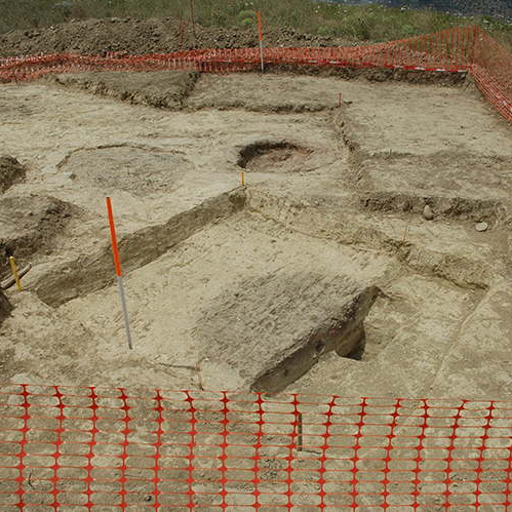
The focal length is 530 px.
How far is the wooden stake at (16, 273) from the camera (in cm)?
525.0
